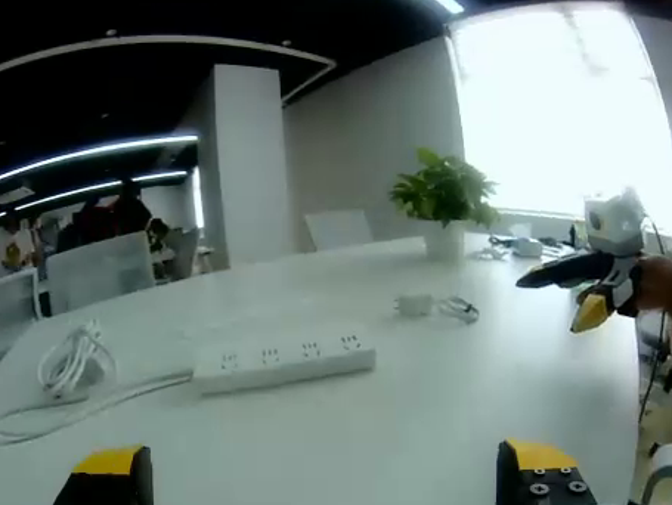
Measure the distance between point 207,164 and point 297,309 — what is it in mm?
2697

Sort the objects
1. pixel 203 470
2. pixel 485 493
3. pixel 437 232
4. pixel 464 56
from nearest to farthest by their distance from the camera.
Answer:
pixel 485 493
pixel 203 470
pixel 437 232
pixel 464 56

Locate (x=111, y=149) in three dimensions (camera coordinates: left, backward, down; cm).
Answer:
(288.8, -319.6, -149.3)

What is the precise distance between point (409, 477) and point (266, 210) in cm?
286.6

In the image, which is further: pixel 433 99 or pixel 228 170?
pixel 228 170

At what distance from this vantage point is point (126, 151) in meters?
3.477

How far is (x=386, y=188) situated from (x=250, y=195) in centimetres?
123.0

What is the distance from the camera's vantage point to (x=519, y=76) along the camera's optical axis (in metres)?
1.743

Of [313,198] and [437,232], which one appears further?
[313,198]

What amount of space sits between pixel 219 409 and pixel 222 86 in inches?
118.73

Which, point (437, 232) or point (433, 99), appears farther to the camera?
point (433, 99)

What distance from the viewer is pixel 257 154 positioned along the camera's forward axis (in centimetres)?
279.6

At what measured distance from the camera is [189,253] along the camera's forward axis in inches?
83.86

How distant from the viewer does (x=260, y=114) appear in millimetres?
2771

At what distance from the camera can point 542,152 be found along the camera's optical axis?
1769mm

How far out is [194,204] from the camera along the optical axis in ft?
13.437

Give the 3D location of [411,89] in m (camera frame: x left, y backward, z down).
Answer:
(-0.655, -2.380, -1.419)

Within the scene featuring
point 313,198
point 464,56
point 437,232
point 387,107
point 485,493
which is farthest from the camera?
point 313,198

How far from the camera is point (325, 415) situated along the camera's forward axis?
241 millimetres

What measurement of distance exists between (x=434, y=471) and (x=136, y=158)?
501.9cm

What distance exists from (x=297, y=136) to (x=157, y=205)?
2355 mm

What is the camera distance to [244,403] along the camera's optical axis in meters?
0.259

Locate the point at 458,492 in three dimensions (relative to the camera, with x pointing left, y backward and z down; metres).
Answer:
(-0.083, -0.144, 0.147)
